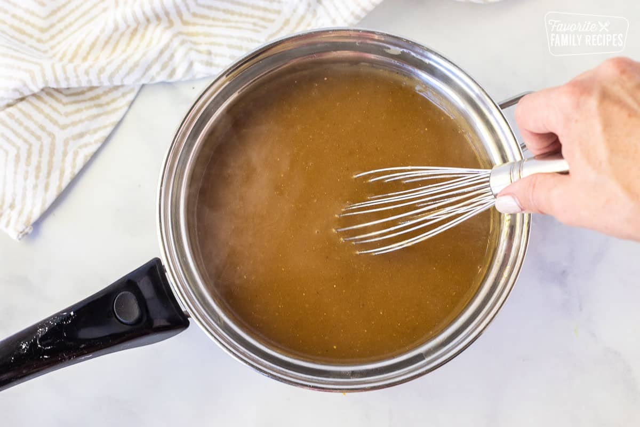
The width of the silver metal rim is 24.2cm.
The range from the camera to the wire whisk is 52.0cm.
